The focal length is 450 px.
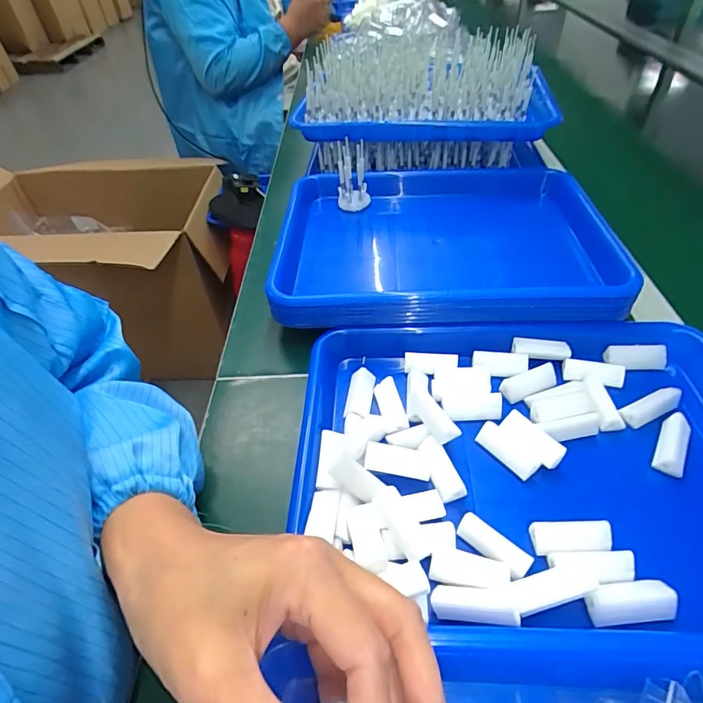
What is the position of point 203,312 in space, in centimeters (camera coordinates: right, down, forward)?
(-35.7, -9.3, 107.1)

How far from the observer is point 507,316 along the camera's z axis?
0.386 meters

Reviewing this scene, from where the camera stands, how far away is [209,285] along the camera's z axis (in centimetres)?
107.0

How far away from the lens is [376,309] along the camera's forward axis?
39.2 centimetres

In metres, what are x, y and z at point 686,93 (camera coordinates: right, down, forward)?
(1.225, -0.943, 1.631)

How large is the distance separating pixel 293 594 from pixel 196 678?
0.042m

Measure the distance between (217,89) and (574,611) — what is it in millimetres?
1342

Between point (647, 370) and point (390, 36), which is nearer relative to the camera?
point (647, 370)

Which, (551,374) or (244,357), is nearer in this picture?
(551,374)

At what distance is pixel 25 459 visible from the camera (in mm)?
180

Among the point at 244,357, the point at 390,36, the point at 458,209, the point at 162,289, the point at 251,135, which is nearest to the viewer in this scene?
the point at 244,357

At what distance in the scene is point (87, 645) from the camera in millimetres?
193

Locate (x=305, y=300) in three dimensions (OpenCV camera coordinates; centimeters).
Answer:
(-4.1, -4.5, 39.0)

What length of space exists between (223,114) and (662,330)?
52.98 inches

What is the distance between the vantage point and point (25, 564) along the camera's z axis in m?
0.174

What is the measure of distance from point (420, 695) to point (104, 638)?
141mm

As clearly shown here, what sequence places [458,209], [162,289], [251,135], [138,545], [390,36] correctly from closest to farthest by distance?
1. [138,545]
2. [458,209]
3. [390,36]
4. [162,289]
5. [251,135]

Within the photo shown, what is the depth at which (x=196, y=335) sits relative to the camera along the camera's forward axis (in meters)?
1.083

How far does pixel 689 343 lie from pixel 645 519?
6.24 inches

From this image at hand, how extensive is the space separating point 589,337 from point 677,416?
0.094 meters

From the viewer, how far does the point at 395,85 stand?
0.588 meters

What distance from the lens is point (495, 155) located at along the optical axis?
59.5 centimetres
